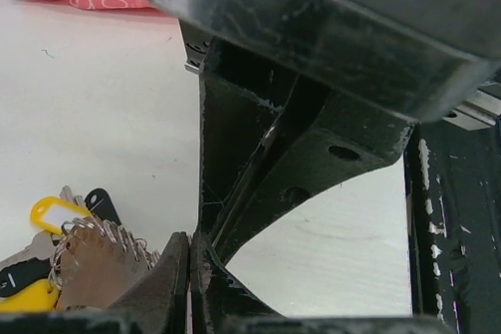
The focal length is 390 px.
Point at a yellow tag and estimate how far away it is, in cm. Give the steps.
Pixel: (52, 210)
Opposite edges: (53, 232), (65, 200)
Apparent size = sqrt((65 - 53)^2 + (232 - 200)^2) = 34 px
Real size: about 2.2 cm
Depth = focal length * real size / apparent size = 390 * 2.2 / 34 = 25.2 cm
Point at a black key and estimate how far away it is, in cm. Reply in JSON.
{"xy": [16, 277], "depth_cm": 22.2}
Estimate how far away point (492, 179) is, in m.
0.268
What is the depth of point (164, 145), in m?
0.287
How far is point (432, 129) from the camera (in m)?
0.294
